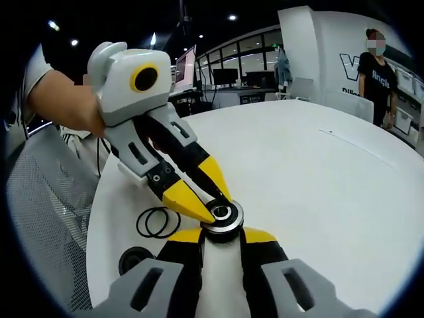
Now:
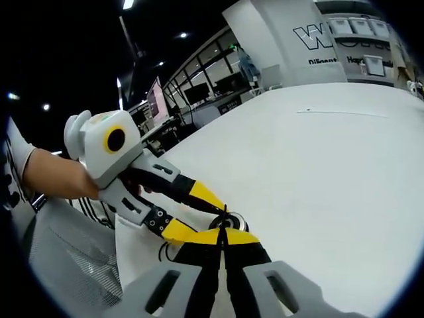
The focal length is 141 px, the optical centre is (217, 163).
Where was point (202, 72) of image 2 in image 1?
[237, 58]
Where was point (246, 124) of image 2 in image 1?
[266, 120]
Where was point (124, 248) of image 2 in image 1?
[104, 202]
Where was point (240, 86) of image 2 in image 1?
[268, 85]
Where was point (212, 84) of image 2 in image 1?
[243, 73]
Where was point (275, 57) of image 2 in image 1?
[312, 71]
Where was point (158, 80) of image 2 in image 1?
[195, 48]
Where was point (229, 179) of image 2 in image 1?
[237, 166]
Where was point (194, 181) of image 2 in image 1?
[207, 155]
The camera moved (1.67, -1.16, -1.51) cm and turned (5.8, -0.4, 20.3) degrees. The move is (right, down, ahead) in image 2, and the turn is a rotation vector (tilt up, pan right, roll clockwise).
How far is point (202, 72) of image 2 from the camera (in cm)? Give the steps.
Match in image 1: (237, 58)
Lens distortion: too large to triangulate
Estimated depth ≈ 338.1 cm
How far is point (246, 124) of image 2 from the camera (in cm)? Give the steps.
Match in image 1: (266, 120)
Lens distortion: small
With the camera's turn undone = (266, 120) rotated by (-5.8, 0.4, -20.3) degrees = (251, 121)
Shift in x = 251 − 246 = 5 px, too small to triangulate
Estimated depth ≈ 44.8 cm
